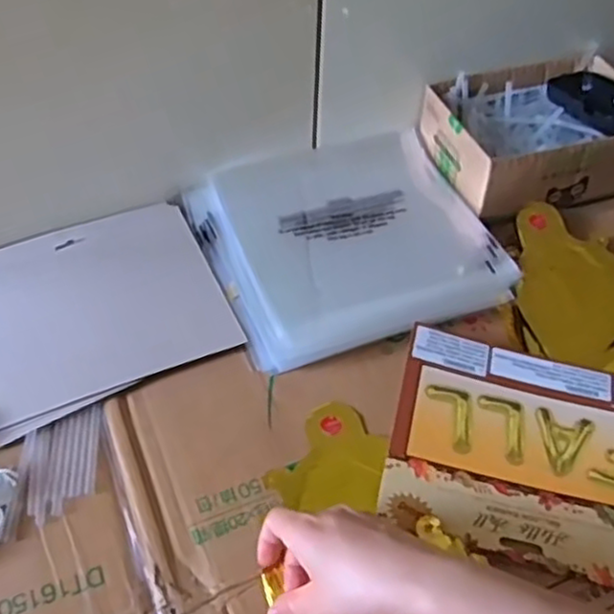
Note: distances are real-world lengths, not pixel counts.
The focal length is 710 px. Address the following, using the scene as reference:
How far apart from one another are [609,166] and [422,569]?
1.449 feet

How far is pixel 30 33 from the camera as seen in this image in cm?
65.1

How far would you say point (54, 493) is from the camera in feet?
1.55

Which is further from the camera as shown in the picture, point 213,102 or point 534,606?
point 213,102

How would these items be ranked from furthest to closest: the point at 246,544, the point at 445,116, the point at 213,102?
1. the point at 213,102
2. the point at 445,116
3. the point at 246,544

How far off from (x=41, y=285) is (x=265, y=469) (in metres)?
0.25

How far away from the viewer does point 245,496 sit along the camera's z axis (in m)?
0.48

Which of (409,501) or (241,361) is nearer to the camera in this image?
(409,501)

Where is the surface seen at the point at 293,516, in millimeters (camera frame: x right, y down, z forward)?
(-8, 121, 406)

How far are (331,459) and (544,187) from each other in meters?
0.32

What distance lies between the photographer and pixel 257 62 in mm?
699

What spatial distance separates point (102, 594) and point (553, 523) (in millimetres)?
296

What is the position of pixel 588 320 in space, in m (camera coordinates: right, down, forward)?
(0.240, 0.012, 0.605)

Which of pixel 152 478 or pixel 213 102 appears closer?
pixel 152 478

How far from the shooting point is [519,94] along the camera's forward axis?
2.360 feet

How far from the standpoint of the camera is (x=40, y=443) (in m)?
0.49

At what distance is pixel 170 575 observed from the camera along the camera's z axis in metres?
0.44

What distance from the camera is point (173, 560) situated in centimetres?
45.0

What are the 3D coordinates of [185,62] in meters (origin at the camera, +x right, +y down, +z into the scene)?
(-0.116, -0.231, 0.697)

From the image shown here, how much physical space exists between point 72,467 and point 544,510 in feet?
1.06

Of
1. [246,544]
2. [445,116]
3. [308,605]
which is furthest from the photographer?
[445,116]

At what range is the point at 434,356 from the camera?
538 mm

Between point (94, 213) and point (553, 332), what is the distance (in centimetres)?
45.0
